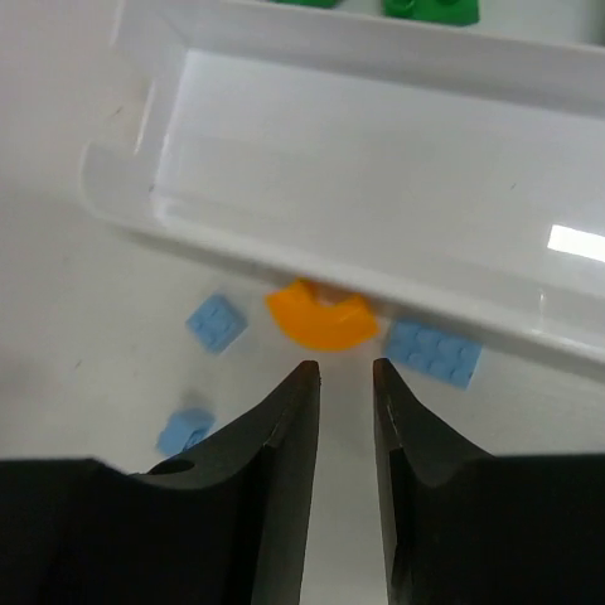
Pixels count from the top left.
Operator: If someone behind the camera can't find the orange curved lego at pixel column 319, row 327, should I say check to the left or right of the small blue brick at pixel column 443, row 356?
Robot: Left
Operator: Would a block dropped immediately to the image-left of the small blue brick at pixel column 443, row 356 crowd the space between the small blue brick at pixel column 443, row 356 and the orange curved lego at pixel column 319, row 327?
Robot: Yes
